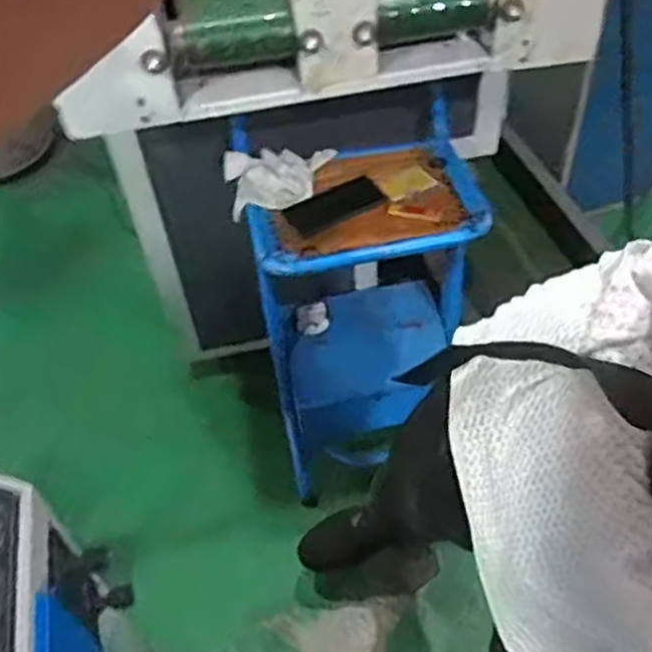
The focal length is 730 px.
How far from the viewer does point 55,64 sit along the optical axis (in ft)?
0.686

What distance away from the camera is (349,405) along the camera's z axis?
1.455m

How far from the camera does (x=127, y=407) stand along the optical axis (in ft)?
5.856

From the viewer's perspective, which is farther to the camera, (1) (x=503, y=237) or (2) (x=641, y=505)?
(1) (x=503, y=237)

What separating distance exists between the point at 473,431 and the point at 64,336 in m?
1.459

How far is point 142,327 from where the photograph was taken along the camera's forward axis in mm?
1913

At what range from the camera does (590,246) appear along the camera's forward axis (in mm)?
1884

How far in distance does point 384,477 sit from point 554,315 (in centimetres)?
99.6

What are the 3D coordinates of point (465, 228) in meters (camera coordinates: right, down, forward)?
(0.217, -0.152, 1.130)

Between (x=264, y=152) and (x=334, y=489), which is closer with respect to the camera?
(x=264, y=152)

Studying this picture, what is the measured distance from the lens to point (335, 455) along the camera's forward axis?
146.1cm

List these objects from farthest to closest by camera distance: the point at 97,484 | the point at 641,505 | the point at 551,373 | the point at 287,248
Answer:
the point at 97,484
the point at 287,248
the point at 551,373
the point at 641,505

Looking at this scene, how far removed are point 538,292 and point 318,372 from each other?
3.238 feet

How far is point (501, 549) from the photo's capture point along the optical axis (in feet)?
1.663

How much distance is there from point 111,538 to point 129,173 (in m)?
0.786

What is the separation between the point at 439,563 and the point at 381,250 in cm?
63.9

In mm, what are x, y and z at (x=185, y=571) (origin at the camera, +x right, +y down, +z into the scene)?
(-309, 542, 1609)

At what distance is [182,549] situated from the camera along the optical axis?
1.639 m

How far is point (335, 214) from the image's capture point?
3.946 ft

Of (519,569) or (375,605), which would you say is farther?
(375,605)

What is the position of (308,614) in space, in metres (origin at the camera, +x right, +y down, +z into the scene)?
(-0.033, 0.534, 1.344)

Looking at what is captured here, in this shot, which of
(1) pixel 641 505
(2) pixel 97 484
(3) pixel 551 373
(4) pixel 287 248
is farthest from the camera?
(2) pixel 97 484

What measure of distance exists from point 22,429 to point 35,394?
92 millimetres
